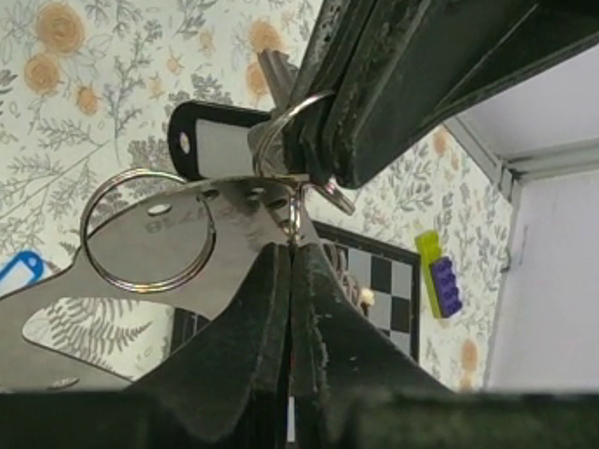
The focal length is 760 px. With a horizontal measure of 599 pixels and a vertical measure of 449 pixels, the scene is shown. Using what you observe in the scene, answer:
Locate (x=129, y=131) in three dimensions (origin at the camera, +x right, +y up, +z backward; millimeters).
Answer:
(-132, 73, -581)

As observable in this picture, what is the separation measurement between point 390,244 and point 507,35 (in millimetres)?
631

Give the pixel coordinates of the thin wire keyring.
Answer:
(281, 126)

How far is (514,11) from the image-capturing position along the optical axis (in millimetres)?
159

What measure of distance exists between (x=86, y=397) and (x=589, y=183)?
1.063m

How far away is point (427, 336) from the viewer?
2.769 ft

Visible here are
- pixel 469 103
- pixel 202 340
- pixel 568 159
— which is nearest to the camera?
pixel 202 340

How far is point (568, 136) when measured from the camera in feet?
3.346

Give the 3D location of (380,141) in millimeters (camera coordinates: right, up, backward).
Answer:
(15, 15, -135)

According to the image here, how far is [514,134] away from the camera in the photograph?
105.4 centimetres

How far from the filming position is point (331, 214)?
750mm

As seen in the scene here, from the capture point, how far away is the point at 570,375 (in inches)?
35.11

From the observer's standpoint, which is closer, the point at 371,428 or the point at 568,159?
the point at 371,428

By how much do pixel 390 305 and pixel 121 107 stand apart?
34.8 cm

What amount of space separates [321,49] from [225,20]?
0.562 m

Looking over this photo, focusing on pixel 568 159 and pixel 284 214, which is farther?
pixel 568 159

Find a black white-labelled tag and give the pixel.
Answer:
(208, 150)

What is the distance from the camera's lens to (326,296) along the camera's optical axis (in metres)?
0.111

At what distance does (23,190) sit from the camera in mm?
511

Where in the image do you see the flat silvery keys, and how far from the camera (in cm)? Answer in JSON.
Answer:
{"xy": [237, 211], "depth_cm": 15.3}
